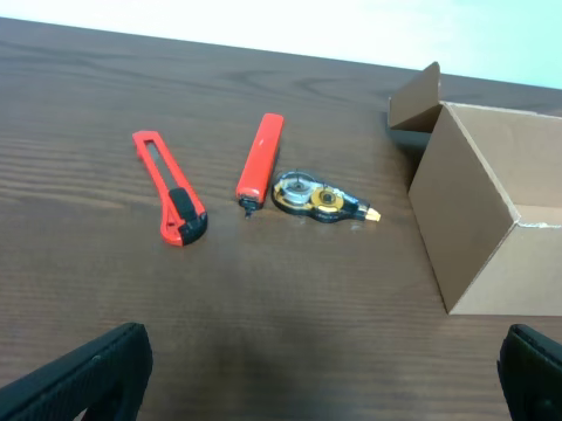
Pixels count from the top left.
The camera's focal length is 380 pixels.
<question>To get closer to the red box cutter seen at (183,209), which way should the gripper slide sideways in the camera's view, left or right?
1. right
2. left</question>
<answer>2</answer>
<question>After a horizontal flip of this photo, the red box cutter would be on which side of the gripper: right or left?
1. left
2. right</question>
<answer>2</answer>
